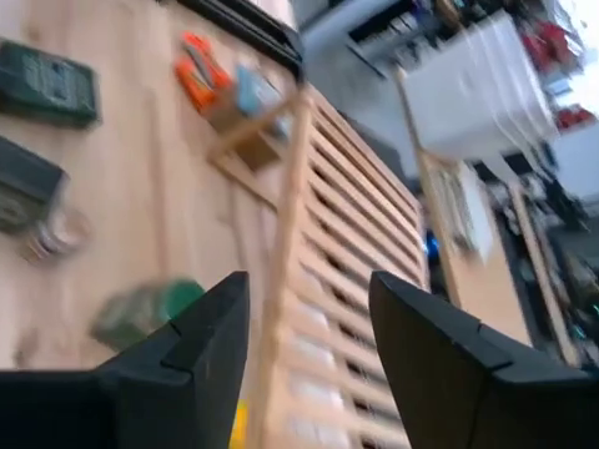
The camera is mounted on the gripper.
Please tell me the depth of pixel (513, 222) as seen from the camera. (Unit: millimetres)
2993 mm
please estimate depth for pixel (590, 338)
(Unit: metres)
2.844 m
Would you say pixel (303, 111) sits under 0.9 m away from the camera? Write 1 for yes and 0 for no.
1
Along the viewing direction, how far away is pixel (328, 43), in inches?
95.4 in
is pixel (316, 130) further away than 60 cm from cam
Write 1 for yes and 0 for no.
0
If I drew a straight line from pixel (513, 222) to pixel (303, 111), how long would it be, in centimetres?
301.4 cm
